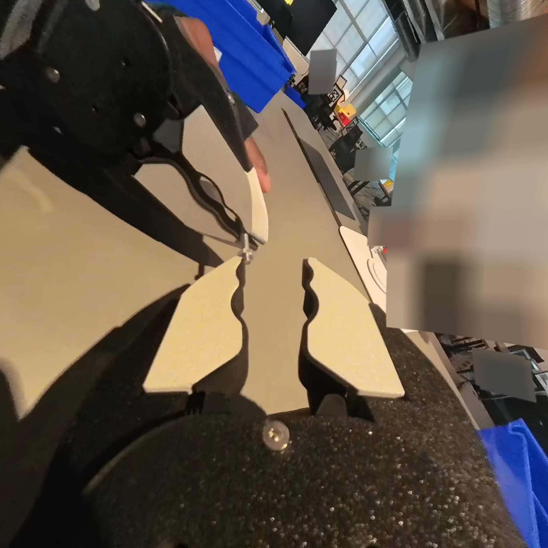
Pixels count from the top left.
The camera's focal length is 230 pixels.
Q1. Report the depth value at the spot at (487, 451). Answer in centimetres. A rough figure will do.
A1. Close to 21 centimetres.

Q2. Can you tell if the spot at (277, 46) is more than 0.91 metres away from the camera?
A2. No.

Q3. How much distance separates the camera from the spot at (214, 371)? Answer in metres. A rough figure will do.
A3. About 0.06 metres from the camera.

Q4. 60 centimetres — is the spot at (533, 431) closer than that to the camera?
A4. No.

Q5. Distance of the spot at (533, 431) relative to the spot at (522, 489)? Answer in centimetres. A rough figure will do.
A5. Just about 235 centimetres.

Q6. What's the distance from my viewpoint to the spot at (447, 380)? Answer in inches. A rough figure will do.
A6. It's roughly 17 inches from the lens.

